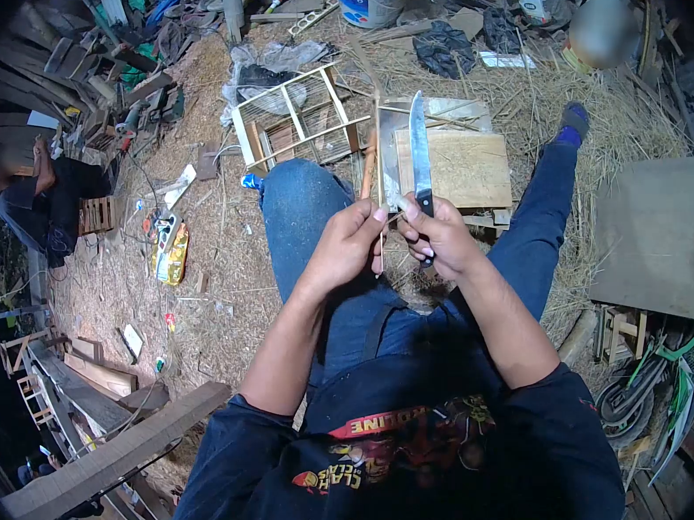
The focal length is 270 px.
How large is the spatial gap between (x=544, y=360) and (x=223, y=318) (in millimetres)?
1029

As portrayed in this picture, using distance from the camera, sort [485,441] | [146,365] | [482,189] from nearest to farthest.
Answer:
1. [485,441]
2. [482,189]
3. [146,365]

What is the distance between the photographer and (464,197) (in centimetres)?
58.2

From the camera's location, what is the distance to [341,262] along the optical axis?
29.9 centimetres

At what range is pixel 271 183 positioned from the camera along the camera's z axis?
38.5cm

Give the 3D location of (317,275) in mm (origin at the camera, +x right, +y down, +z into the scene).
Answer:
(-33, 17, 307)

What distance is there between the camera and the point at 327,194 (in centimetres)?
37.8

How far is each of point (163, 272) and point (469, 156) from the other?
1.257 m

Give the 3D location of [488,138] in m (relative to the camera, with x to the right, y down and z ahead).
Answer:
(0.350, -0.304, 0.559)

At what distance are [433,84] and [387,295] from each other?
2.517ft

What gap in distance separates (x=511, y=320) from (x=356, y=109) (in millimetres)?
826

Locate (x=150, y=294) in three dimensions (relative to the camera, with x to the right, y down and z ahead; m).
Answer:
(-0.967, 0.162, 1.074)

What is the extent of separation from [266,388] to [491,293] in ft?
1.045

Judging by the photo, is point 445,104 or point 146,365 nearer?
point 445,104

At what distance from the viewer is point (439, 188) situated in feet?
1.919

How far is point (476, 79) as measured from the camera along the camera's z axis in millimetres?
729

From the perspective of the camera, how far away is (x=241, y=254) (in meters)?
0.943

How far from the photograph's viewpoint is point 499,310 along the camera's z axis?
0.312 m

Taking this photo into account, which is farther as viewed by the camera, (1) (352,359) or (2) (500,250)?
(2) (500,250)

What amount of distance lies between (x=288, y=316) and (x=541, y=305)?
0.513 metres

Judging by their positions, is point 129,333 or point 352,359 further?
point 129,333

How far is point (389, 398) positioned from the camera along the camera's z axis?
0.320 metres

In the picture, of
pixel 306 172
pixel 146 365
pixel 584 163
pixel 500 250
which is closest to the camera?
pixel 306 172
